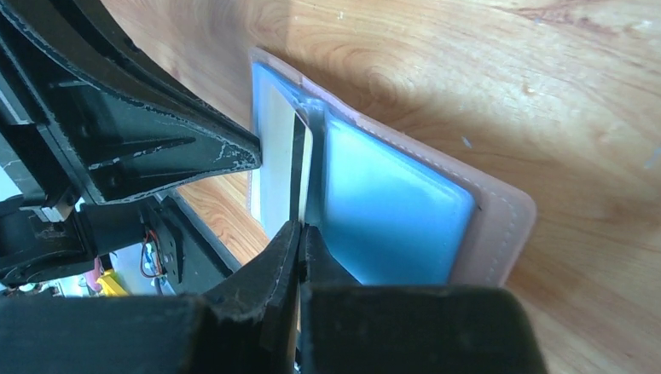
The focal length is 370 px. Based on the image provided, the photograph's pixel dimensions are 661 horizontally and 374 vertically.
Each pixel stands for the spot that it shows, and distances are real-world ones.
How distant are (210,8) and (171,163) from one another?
100 mm

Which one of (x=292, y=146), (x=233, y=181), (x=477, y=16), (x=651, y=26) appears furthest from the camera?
(x=233, y=181)

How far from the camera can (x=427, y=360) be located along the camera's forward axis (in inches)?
1.19

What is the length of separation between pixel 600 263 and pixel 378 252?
2.47 inches

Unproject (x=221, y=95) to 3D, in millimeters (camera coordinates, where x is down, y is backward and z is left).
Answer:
(-59, -232, 70)

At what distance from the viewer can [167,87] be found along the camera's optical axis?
0.561 feet

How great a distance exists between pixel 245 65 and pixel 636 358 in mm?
199

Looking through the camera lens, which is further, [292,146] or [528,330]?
[292,146]

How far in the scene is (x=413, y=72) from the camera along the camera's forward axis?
0.414 ft

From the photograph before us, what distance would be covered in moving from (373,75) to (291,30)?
2.07 inches

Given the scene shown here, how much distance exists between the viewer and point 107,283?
0.736m

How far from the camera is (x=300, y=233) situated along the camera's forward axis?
5.20 inches

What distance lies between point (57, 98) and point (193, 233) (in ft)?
0.727

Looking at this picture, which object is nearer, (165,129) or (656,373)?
(656,373)

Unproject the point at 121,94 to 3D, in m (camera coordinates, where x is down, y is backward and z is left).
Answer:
(-0.038, -0.147, 0.086)

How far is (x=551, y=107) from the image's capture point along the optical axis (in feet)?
0.325

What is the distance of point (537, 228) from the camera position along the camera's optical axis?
0.109 meters

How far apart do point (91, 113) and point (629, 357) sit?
0.210 metres

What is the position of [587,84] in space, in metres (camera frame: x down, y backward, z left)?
(-0.025, -0.092, -0.063)

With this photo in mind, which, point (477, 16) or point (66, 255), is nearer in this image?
point (477, 16)

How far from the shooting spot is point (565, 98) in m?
0.096

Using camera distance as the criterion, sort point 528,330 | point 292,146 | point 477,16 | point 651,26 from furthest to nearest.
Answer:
point 292,146 → point 477,16 → point 651,26 → point 528,330

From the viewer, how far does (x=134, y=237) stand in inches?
15.80
